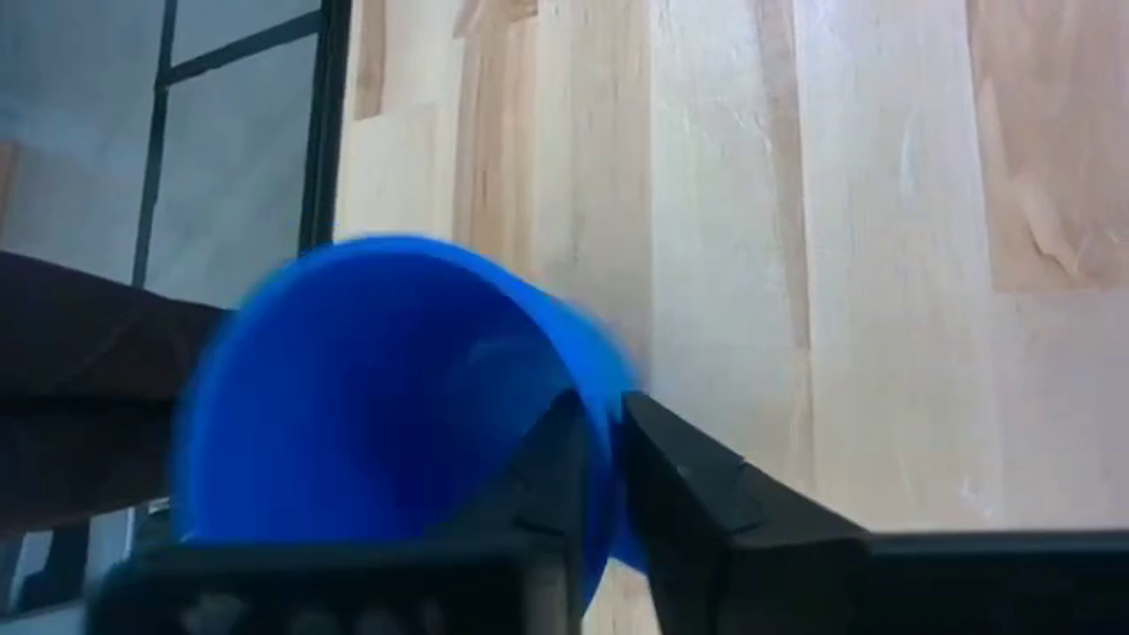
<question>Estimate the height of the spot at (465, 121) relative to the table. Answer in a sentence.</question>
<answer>The spot at (465, 121) is 0.0 centimeters above the table.</answer>
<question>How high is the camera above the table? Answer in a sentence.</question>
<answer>The lens's height over the table is 17.5 centimeters.</answer>
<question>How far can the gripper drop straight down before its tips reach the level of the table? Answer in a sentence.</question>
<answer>The tool tip's height over the table is 7.0 centimeters.</answer>
